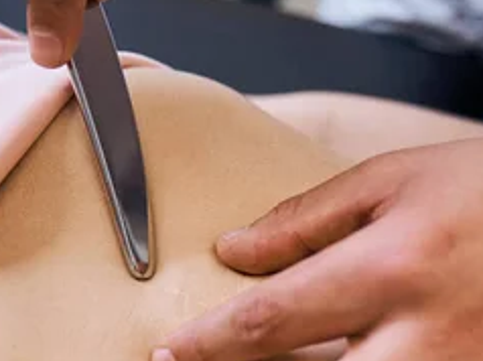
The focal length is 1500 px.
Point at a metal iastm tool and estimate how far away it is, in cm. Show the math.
Location: (114, 140)
Edge pixels: (86, 11), (145, 278)
Apparent size = √((145 - 86)² + (278 - 11)²) = 273 px
Actual size ≈ 9.5 cm
Distance from the camera = focal length × actual size / apparent size = 1500 × 9.5 / 273 = 52.2 cm
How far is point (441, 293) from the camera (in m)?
0.508
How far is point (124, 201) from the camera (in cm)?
51.7
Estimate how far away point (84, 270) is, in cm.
51.6
